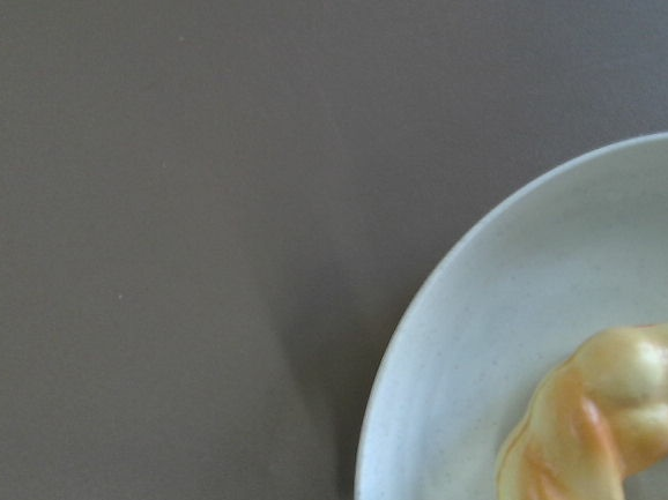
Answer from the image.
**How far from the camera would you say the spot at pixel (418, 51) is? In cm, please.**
Roughly 17.8 cm.

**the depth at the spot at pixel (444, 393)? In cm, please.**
Around 16.3 cm.

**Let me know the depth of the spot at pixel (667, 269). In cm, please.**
Roughly 17.0 cm.

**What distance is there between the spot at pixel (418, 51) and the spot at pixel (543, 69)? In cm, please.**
4.2 cm or so.

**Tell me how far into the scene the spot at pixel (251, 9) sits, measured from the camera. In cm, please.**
17.5 cm from the camera.

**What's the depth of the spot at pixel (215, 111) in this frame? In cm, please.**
Somewhere near 17.3 cm.

